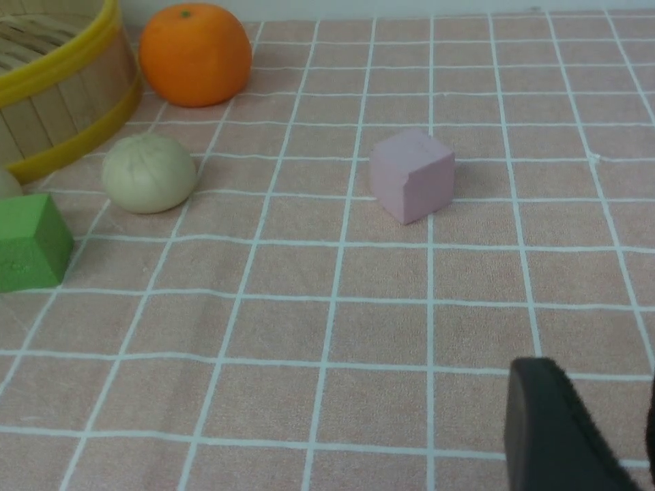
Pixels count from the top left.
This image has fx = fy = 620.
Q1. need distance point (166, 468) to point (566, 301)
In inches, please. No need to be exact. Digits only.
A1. 8

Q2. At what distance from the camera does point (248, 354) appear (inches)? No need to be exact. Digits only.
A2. 12

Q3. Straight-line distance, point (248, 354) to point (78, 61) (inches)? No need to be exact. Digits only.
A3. 9

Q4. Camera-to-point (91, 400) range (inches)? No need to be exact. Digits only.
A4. 11

